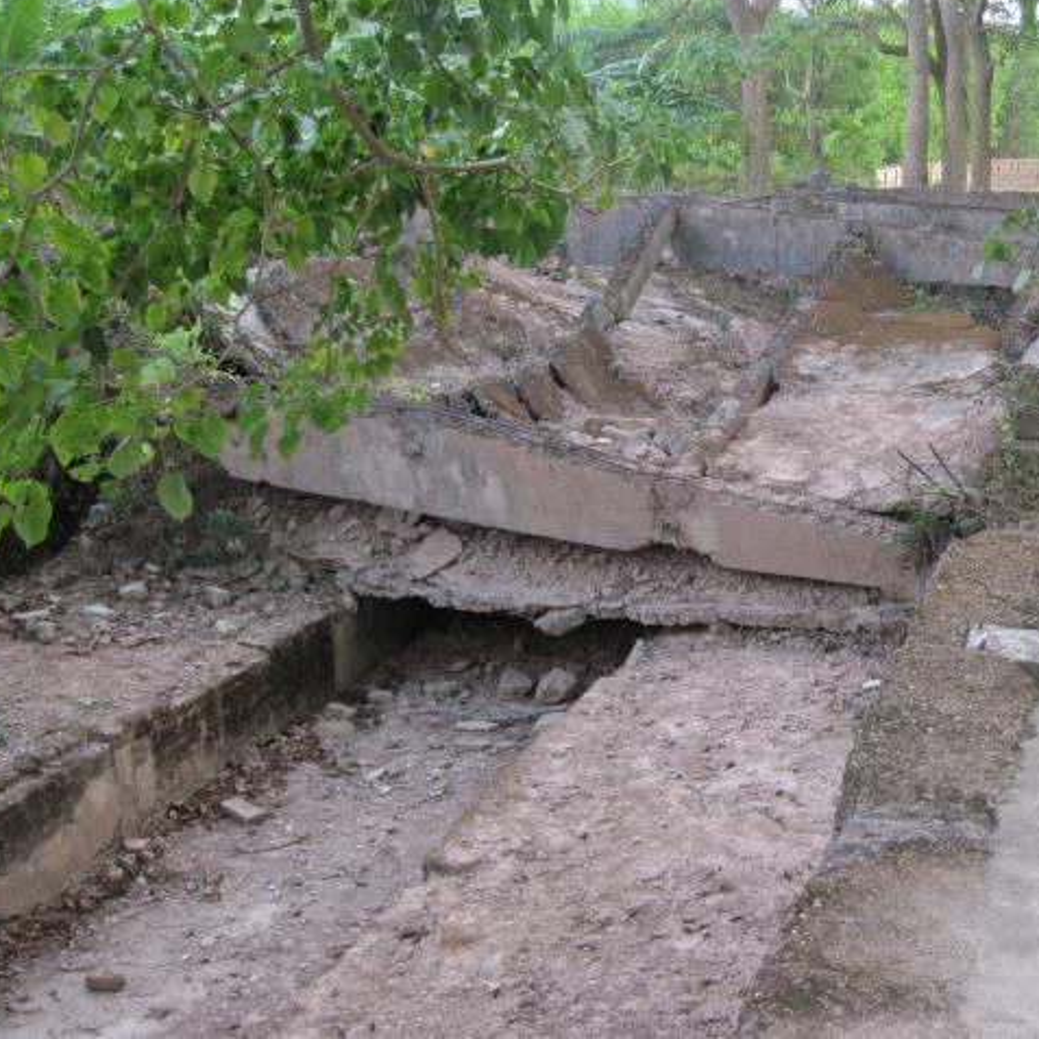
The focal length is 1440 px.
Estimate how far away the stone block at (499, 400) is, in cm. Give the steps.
Edge pixels: (489, 377), (525, 424)
True size ≈ 36.3 cm
Size in pixels = sqrt((525 - 489)^2 + (424 - 377)^2) = 59 px
Distance = focal length * true size / size in pixels = 1440 * 36.3 / 59 = 886.0 cm
